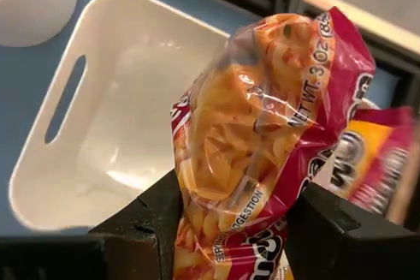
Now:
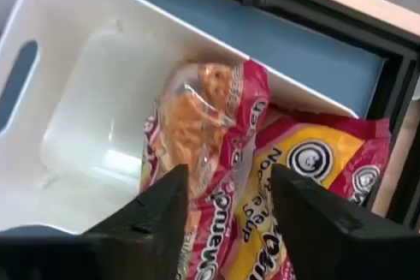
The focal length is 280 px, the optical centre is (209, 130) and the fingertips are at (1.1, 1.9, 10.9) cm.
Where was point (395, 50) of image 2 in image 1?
[406, 69]
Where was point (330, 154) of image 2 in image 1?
[363, 142]
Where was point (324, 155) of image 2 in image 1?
[358, 144]
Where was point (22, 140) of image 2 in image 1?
[66, 149]
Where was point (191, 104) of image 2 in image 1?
[240, 85]
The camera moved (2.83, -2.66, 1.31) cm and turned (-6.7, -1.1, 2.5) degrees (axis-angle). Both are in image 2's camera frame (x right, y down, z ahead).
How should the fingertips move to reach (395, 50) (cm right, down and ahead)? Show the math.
Match in image 1: (406, 69)
Lens distortion: small
Without the rotation = (406, 69) rotated by (6.7, 1.1, -2.5) degrees = (418, 23)
Parallax in y = 23 - 50 = -27 px
Pixels from centre = 23 - 130 = -107 px
Depth = (focal length * move down - pixels from centre * move ahead) / parallax = (280 * (-2.66) - (-107) * 1.31) / (-27) = (-744.8 - (-140.17)) / (-27) = -604.63 / (-27) = 22.4 cm
Right of the camera ≈ 15.1 cm
Down from the camera ≈ -6.5 cm
From the fingertips = (right, down, depth) - fingertips = (15.1, -6.5, 22.4) - (1.1, 1.9, 10.9) = (14.0, -8.4, 11.5) cm
If I closed now, would that point be between the fingertips? no
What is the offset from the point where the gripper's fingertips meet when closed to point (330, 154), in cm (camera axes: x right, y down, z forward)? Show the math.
Match in image 1: (363, 142)
Lens distortion: small
Without the rotation = (363, 142) rotated by (6.7, 1.1, -2.5) degrees = (370, 102)
Parallax in y = 102 - 154 = -52 px
Pixels from centre = 102 - 130 = -28 px
Depth = (focal length * move down - pixels from centre * move ahead) / parallax = (280 * (-2.66) - (-28) * 1.31) / (-52) = (-744.8 - (-36.68)) / (-52) = -708.12 / (-52) = 13.6 cm
Right of the camera = (x - centre x) * depth / focal length = (330 - 209) * 13.6 / 280 = 5.9 cm
Down from the camera = (y - centre y) * depth / focal length = (154 - 130) * 13.6 / 280 = 1.2 cm
From the fingertips = (right, down, depth) - fingertips = (5.9, 1.2, 13.6) - (1.1, 1.9, 10.9) = (4.8, -0.7, 2.7) cm
If I closed now, would that point be between the fingertips? no
